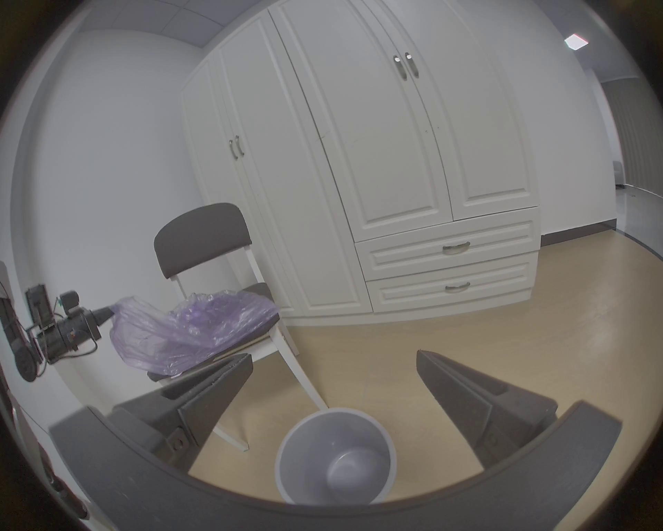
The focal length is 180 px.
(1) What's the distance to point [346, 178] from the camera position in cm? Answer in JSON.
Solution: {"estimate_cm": 64.0}
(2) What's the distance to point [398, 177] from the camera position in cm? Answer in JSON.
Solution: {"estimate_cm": 58.4}
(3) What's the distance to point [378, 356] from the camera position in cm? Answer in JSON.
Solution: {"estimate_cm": 70.1}
